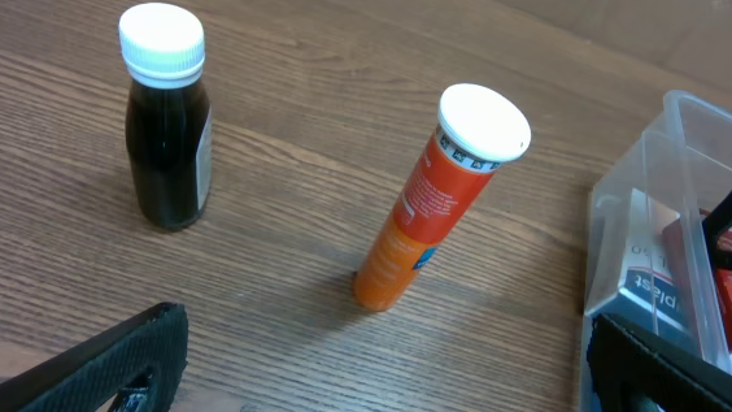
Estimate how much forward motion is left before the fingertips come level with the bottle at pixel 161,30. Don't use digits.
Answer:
ten centimetres
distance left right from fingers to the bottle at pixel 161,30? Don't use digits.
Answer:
left: eight centimetres
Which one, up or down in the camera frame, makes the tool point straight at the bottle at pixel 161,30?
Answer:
up
